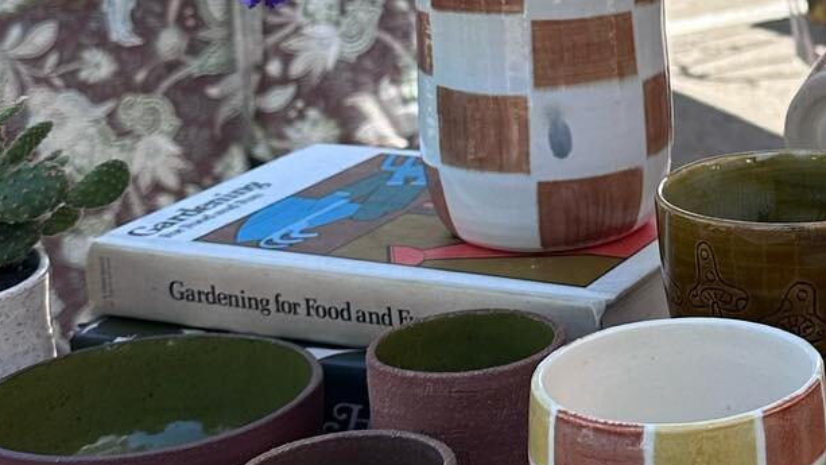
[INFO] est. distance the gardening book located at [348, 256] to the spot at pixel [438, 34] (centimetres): 10
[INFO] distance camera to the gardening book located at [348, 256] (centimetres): 121
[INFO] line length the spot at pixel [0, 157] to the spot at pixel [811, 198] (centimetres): 32
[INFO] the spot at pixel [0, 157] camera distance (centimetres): 117
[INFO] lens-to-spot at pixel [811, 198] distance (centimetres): 113
